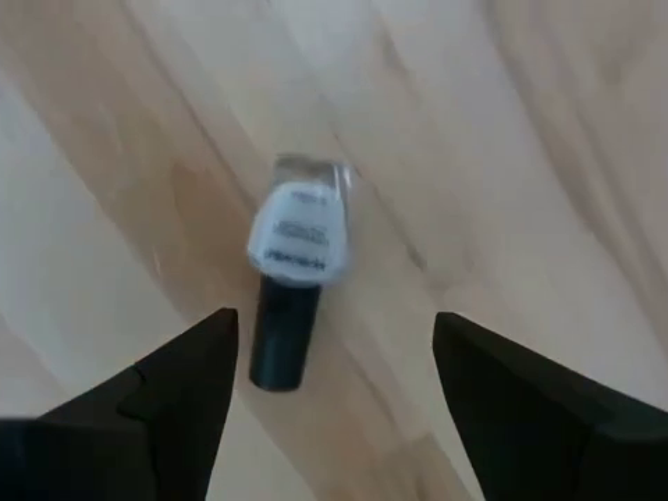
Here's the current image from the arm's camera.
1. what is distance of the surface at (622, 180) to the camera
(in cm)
13.9 centimetres
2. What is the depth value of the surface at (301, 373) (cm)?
12.6 centimetres
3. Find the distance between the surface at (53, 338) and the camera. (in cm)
12.7 centimetres
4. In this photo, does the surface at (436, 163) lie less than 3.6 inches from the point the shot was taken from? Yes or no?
no
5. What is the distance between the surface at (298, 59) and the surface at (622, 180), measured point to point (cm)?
10.0 centimetres
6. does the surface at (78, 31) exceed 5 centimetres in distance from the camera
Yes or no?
yes
